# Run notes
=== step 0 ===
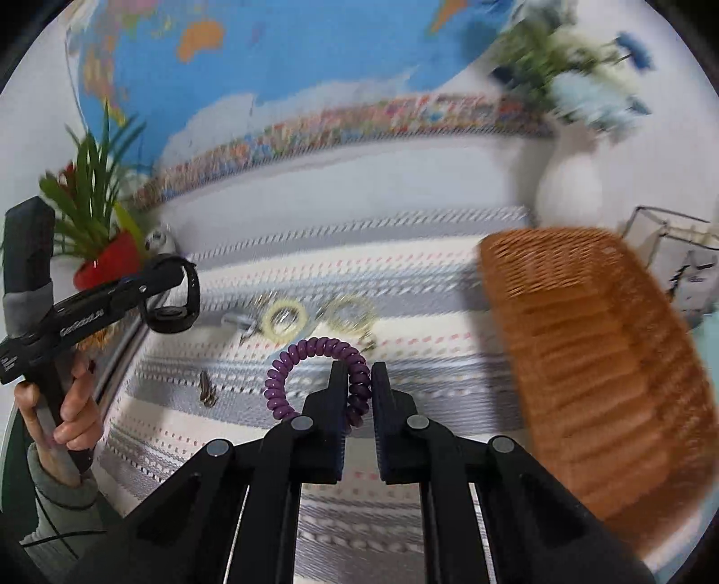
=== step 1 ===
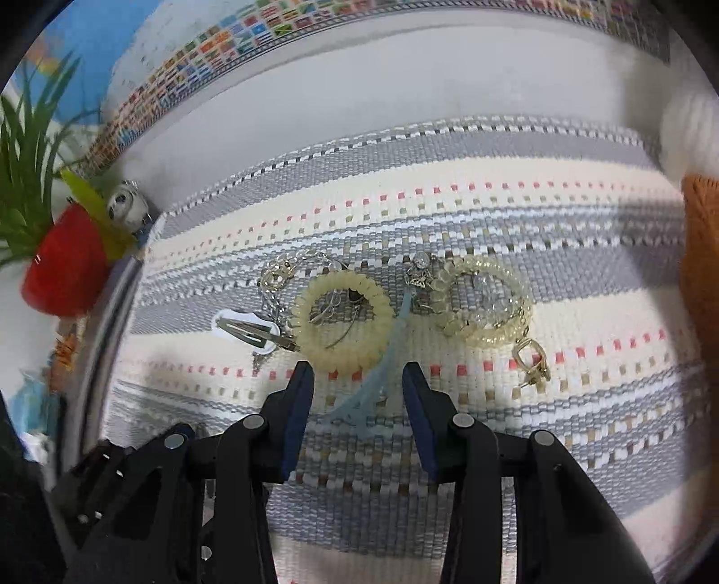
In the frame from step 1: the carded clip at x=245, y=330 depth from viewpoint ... 15.8 cm.
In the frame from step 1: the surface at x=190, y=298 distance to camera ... 20.6 cm.
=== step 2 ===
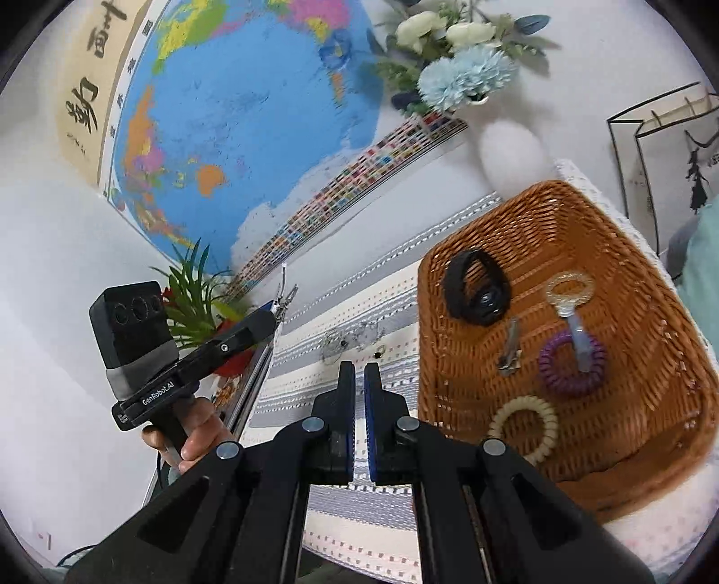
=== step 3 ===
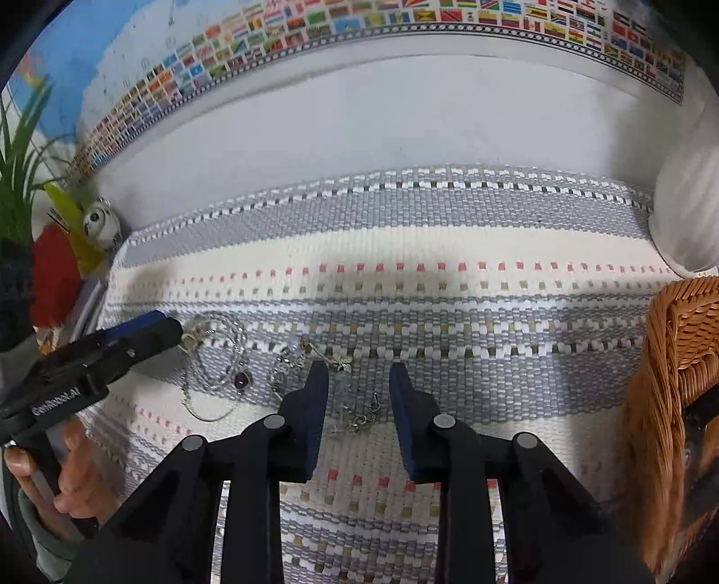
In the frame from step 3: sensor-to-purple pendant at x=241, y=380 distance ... 15.4 cm.
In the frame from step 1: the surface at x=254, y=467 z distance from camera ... 6.2 cm.
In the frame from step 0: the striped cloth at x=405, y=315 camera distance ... 27.7 cm.
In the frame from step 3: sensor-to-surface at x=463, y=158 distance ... 19.8 cm.
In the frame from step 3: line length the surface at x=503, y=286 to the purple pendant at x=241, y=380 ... 16.7 cm.
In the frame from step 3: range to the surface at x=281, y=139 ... 20.8 cm.
